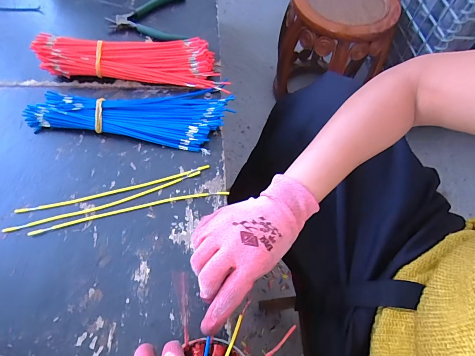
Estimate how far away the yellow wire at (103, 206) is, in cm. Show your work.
Opposite edges: (6, 232), (201, 171)
Physical span ~ 24.4 cm
Apparent span = sqrt((201 - 6)**2 + (232 - 171)**2) = 204 px
Focal length ~ 310 px
Depth = focal length * physical span / apparent span = 310 * 24.4 / 204 = 37.1 cm
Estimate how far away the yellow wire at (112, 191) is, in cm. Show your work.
Opposite edges: (15, 213), (208, 168)
Physical span ~ 24.4 cm
Apparent span = sqrt((208 - 15)**2 + (213 - 168)**2) = 198 px
Depth = focal length * physical span / apparent span = 310 * 24.4 / 198 = 38.2 cm
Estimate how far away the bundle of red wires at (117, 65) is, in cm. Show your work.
Opposite edges: (30, 47), (214, 66)
Physical span ~ 27.7 cm
Apparent span = sqrt((214 - 30)**2 + (66 - 47)**2) = 185 px
Depth = focal length * physical span / apparent span = 310 * 27.7 / 185 = 46.4 cm
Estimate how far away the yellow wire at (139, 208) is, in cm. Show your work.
Opposite edges: (27, 233), (225, 192)
Physical span ~ 24.0 cm
Apparent span = sqrt((225 - 27)**2 + (233 - 192)**2) = 202 px
Depth = focal length * physical span / apparent span = 310 * 24.0 / 202 = 36.8 cm
